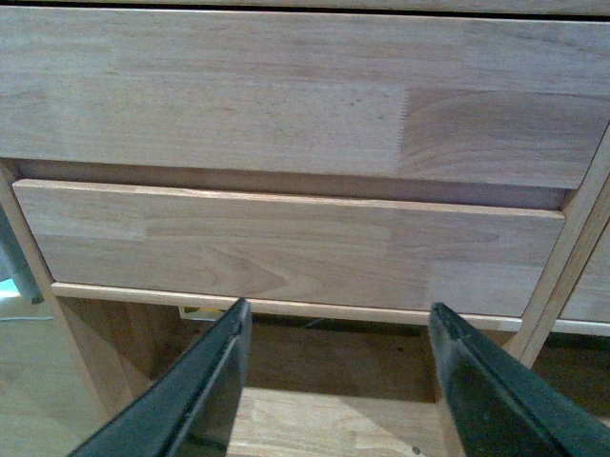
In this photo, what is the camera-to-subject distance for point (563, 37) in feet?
0.892

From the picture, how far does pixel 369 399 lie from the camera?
0.719 meters

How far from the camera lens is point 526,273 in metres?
0.392

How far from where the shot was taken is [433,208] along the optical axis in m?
0.361

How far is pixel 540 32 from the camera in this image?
0.272m

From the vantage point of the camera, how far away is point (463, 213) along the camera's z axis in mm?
359

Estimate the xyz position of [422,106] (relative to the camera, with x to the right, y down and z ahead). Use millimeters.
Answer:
(96, -104, 308)

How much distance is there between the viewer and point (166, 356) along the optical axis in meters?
0.793

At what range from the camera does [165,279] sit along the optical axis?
1.430 feet

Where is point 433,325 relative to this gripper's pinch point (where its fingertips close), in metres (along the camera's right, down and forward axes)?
(0.025, 0.003, -0.002)

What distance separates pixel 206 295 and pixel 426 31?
34.4cm

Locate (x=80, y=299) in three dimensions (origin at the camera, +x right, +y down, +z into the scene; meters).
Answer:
(-0.303, 0.089, 0.510)

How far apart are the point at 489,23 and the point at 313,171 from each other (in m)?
0.175

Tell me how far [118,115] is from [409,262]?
1.019 ft

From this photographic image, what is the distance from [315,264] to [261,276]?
0.208 feet

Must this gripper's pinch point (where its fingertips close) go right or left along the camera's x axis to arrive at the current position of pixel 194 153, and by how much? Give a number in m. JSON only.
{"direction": "left", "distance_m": 0.110}

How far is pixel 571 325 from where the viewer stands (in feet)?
1.404

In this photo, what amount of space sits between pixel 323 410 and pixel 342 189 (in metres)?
0.496

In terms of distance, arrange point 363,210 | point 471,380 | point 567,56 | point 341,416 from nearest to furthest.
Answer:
1. point 471,380
2. point 567,56
3. point 363,210
4. point 341,416

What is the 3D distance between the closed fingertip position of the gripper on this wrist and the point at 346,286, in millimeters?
321

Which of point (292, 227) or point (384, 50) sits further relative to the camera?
point (292, 227)

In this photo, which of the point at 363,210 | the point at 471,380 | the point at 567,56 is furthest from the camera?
the point at 363,210

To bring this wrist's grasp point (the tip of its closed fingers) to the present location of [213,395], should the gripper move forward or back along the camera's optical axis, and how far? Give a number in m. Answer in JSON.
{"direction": "back", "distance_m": 0.030}

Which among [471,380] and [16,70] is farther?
[16,70]

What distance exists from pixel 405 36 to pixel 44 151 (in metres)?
0.342

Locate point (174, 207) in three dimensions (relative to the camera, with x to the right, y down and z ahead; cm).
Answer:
(-13.0, -2.7, 38.2)

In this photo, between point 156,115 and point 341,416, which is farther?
point 341,416
